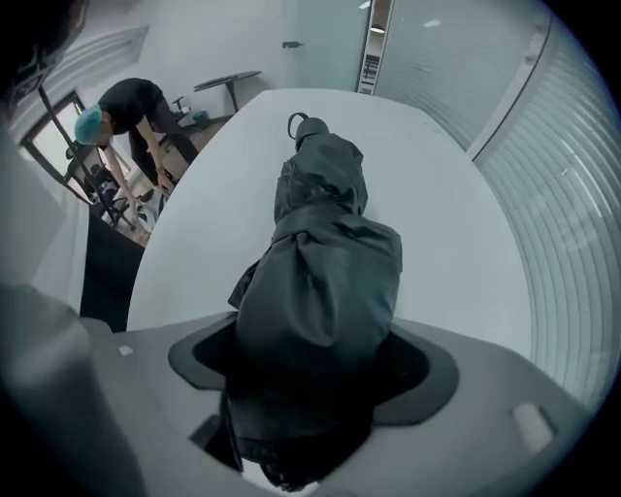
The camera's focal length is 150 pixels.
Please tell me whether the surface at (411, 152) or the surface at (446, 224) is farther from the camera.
surface at (411, 152)

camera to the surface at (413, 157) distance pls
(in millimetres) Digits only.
241

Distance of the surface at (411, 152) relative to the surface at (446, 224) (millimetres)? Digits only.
174

